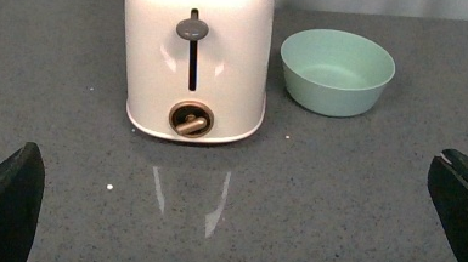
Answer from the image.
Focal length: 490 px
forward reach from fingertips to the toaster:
9.9 inches
